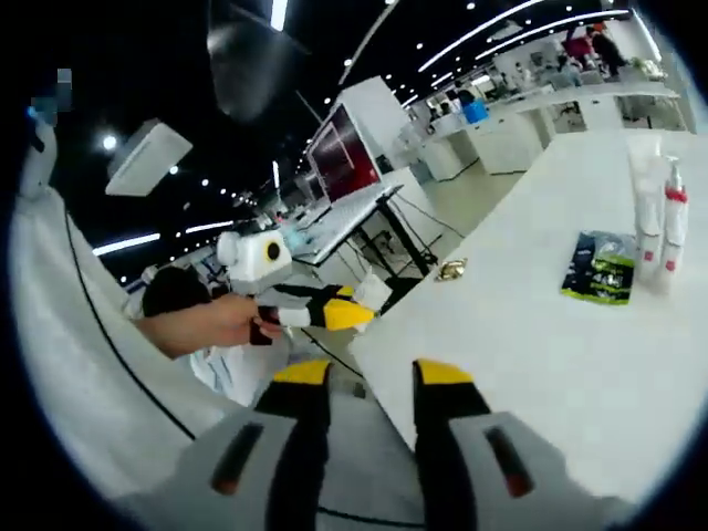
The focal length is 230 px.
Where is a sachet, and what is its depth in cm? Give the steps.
Location: (372, 292)
Edge pixels: (361, 282), (386, 300)
Span in the image = sqrt((386 - 361)**2 + (300 - 282)**2) = 31 px
Real span ~ 3.0 cm
Depth = focal length * real span / span in the image = 230 * 3.0 / 31 = 22.3 cm
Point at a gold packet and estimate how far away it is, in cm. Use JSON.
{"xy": [448, 269], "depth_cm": 46.2}
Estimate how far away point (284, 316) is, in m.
0.222
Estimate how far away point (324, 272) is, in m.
1.889
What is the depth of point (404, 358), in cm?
33.8
